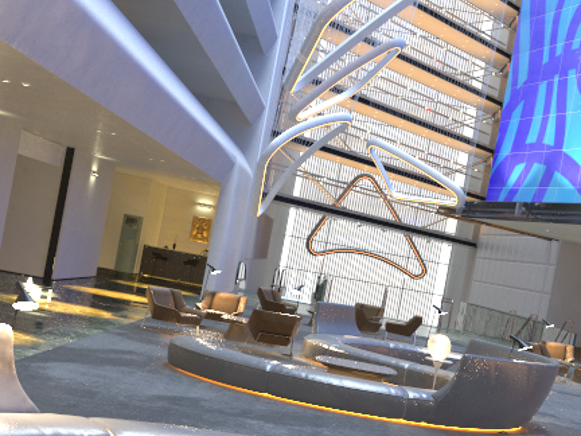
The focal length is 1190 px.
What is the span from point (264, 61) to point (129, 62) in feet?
85.6

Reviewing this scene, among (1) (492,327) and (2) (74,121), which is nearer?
(2) (74,121)

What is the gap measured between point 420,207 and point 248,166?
18398 mm

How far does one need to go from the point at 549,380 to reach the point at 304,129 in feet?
72.9

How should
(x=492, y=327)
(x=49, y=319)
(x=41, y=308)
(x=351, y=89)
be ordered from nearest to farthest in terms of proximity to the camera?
(x=49, y=319), (x=41, y=308), (x=351, y=89), (x=492, y=327)

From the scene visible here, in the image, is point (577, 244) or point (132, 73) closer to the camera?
point (132, 73)

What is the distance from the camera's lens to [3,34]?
1225cm

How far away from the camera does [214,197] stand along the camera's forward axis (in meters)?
47.5

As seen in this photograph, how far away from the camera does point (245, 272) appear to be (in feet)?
154

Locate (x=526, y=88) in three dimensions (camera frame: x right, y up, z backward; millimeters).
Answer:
(8659, 4751, -43710)

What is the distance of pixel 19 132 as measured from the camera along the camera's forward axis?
25.3 meters

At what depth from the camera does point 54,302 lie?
23826mm

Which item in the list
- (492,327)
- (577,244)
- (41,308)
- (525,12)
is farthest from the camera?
(492,327)

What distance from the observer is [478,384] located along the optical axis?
1481cm

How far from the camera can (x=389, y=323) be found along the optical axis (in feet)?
100

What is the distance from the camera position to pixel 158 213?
1818 inches

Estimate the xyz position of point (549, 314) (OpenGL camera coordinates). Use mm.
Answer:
(10845, -4030, -49607)

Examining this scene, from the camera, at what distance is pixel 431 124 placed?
58.4 metres

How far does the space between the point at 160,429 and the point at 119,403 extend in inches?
147

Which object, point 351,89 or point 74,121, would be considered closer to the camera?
point 74,121

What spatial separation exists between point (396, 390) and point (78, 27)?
19.1 feet

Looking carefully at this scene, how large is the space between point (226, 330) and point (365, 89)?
30.6 meters

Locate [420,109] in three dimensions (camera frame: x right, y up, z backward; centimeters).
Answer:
(626, 521, -5755)
